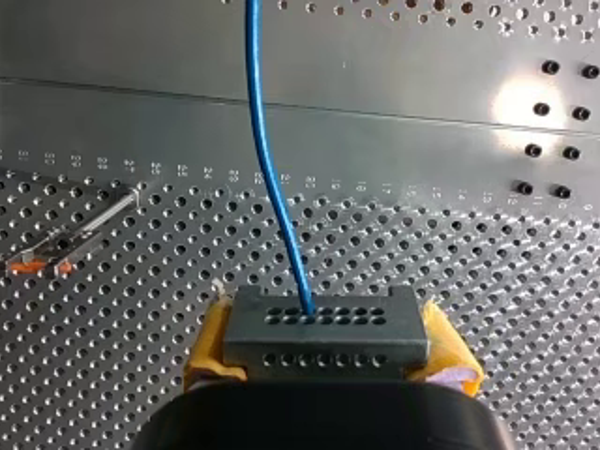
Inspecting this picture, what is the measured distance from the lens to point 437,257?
0.457 metres

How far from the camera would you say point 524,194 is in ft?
1.427

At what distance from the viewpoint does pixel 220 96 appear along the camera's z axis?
0.424 m

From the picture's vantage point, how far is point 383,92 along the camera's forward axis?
421mm

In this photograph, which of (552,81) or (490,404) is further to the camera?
(490,404)

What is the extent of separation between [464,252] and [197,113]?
0.236 meters

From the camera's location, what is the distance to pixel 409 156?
0.433 m

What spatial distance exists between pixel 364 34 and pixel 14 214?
0.303m

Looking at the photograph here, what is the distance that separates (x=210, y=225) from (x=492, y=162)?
0.225 meters

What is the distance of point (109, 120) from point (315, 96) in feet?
0.510

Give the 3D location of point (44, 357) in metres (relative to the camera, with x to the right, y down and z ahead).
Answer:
(-0.217, 0.113, 0.486)

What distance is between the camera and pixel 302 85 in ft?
1.379

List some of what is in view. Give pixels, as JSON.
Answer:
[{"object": "connector", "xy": [327, 330]}]

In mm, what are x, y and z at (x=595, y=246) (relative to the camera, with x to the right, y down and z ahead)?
(239, 17, 450)

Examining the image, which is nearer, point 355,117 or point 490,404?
point 355,117

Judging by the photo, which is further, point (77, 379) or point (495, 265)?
point (77, 379)

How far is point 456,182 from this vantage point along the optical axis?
0.438 m

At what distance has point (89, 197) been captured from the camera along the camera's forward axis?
447mm
